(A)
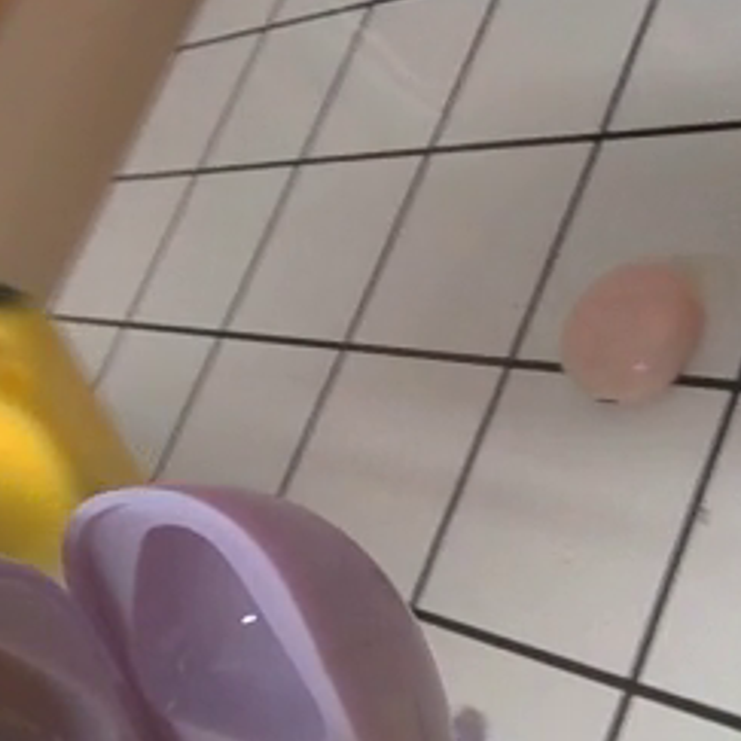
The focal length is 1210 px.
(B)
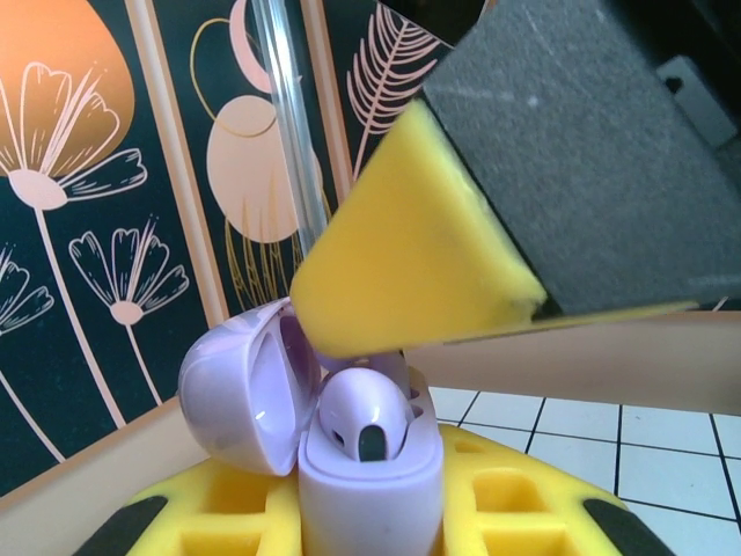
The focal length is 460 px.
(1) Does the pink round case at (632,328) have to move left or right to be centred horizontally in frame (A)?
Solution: left
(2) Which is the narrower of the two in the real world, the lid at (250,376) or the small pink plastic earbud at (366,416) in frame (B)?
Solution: small pink plastic earbud
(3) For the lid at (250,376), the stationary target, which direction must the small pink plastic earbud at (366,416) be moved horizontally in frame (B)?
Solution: left
